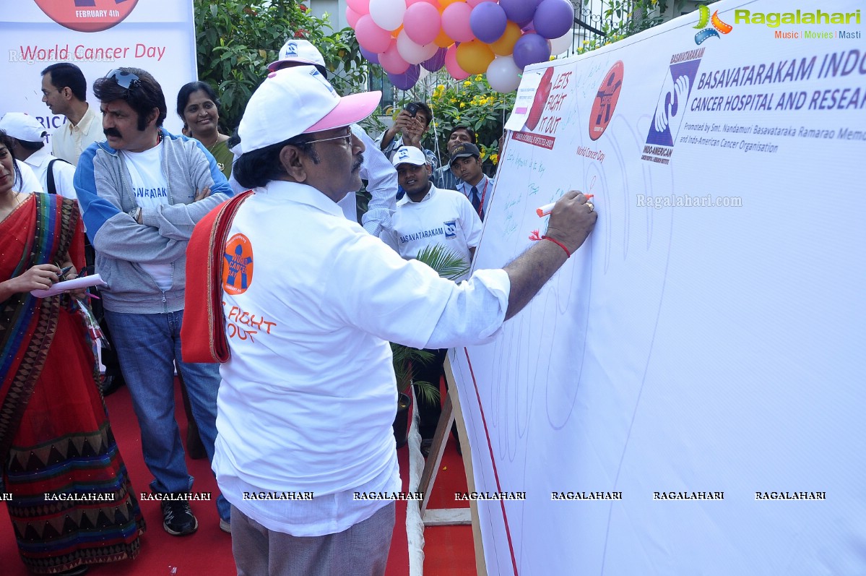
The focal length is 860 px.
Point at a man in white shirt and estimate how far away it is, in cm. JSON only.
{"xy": [330, 334], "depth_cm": 176.6}
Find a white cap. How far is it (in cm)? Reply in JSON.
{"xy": [298, 108], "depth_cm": 178.4}
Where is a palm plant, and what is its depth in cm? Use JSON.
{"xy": [417, 355], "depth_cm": 362.1}
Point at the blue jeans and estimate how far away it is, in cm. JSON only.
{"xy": [157, 395], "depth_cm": 296.3}
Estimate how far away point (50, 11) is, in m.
4.509
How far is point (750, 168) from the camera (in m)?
1.298
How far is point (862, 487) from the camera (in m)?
1.113
